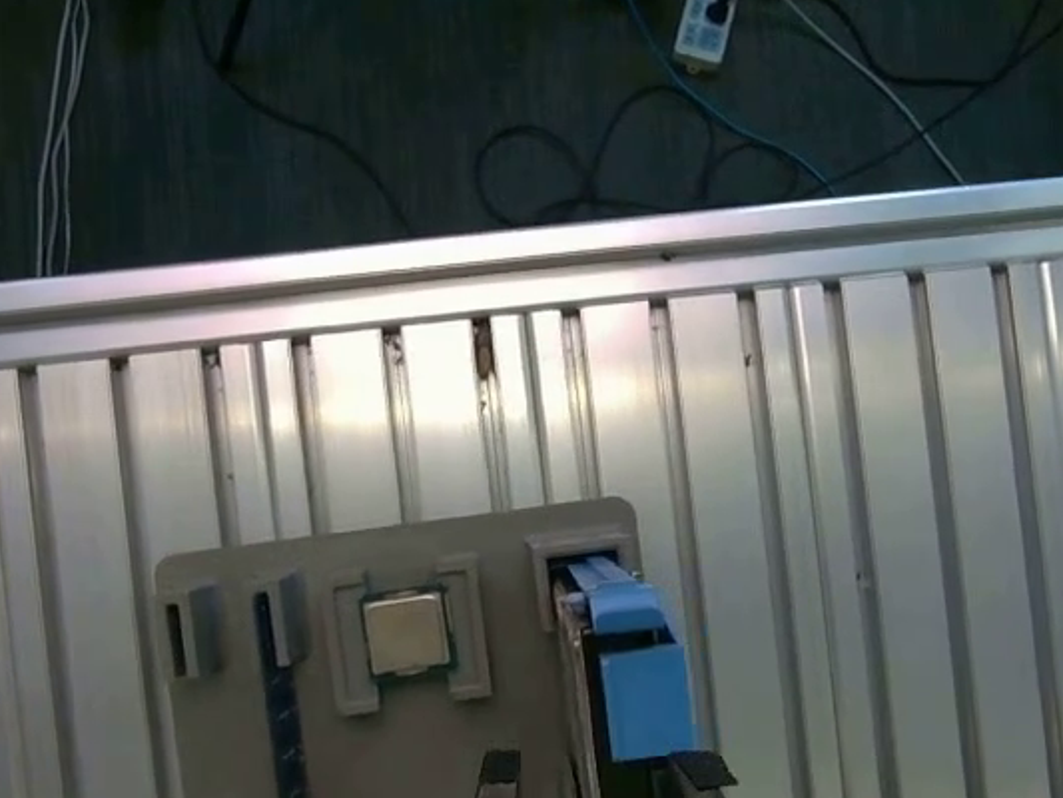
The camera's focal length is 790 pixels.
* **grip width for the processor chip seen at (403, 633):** 0.034 m
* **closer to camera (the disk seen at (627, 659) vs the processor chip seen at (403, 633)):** the disk
